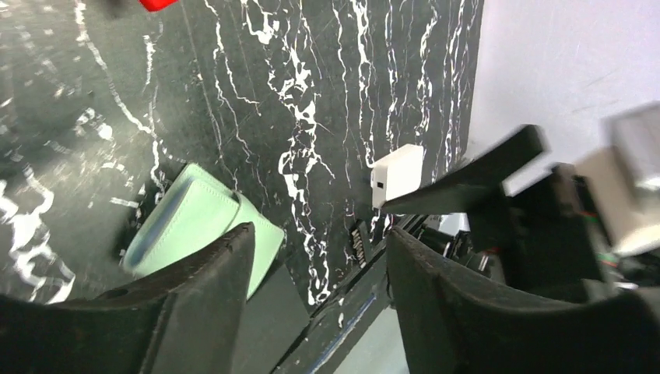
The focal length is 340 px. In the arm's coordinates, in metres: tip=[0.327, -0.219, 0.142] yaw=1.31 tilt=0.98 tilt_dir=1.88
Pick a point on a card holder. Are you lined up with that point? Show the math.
Card holder: at (200, 209)
Spot straight below the gripper: (168, 168)
Gap right in the image ≈ 0.003 m
Gap up in the image ≈ -0.024 m
Image right, in the arm's axes = (cos(yaw), sin(yaw)) = (cos(1.31), sin(1.31)) = (0.258, 0.966)
Image up, in the arm's axes = (-sin(yaw), cos(yaw)) = (-0.966, 0.258)
Move = gap right × image right + gap up × image up = 0.003 × (0.258, 0.966) + (-0.024) × (-0.966, 0.258) = (0.024, -0.003) m
Goal = tip + move = (0.327, -0.219) + (0.024, -0.003) = (0.351, -0.222) m
Length of the move = √(0.024² + (-0.003)²) = 0.024 m
Lined up (within 0.02 m)? 0.024 ≥ 0.02, so no
